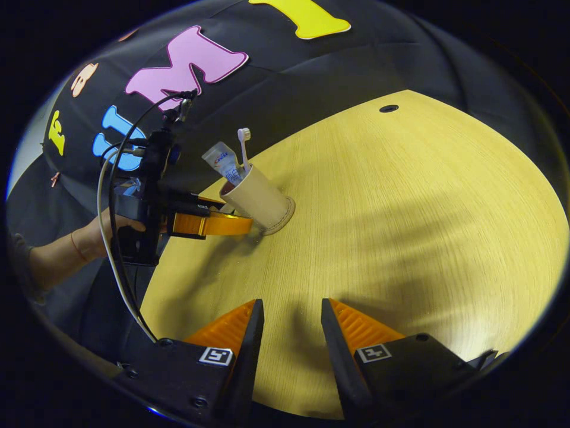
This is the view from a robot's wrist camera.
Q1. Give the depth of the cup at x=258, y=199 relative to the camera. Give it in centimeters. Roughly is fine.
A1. Close to 29 cm.

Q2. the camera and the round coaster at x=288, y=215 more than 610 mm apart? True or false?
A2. false

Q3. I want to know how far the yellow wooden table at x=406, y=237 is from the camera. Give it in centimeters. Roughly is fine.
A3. 17 cm or so.

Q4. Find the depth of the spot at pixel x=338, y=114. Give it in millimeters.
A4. Roughly 490 mm.

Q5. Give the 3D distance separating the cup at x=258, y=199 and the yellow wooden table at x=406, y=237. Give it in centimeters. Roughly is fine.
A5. ~21 cm

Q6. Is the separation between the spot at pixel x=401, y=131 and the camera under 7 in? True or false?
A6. false

